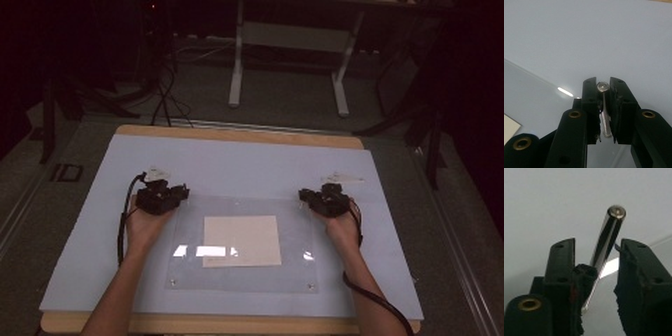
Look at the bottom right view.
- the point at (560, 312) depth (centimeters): 7
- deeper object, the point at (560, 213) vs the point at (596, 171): point at (596, 171)
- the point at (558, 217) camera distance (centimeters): 17
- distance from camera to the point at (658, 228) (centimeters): 19
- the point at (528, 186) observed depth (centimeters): 19
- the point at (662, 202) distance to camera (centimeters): 20
